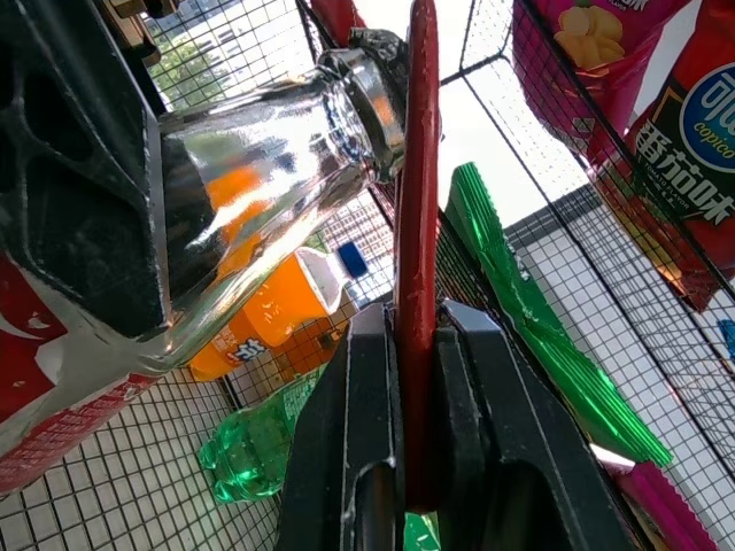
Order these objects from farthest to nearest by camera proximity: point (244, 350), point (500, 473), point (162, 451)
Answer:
1. point (244, 350)
2. point (162, 451)
3. point (500, 473)

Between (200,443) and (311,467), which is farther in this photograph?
(200,443)

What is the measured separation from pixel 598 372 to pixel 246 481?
0.233m

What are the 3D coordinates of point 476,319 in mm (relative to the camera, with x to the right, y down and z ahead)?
(20, 8, 78)

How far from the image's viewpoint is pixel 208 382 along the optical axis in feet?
1.160

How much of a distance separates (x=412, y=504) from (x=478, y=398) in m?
0.019

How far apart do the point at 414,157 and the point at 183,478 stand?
26.9 cm

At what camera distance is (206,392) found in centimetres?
34.6

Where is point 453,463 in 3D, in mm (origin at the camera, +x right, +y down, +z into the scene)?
(12, 25, 61)

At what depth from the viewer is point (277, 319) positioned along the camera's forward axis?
0.335 metres

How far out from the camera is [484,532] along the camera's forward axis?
0.062 meters

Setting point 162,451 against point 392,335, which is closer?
point 392,335

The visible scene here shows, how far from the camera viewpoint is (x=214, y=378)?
0.353 metres

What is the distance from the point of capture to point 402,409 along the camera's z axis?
2.78 inches

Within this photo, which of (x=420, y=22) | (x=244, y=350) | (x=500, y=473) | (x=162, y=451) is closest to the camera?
(x=500, y=473)

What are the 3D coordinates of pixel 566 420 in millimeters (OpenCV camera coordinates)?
(28, 20, 63)

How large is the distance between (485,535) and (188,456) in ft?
0.891

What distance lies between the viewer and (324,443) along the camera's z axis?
0.061 m

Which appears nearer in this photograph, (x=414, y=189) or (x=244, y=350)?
(x=414, y=189)

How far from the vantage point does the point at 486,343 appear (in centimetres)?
7.2

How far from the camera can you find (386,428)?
6.1cm

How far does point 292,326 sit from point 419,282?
274 mm

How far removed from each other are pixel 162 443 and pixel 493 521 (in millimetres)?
258
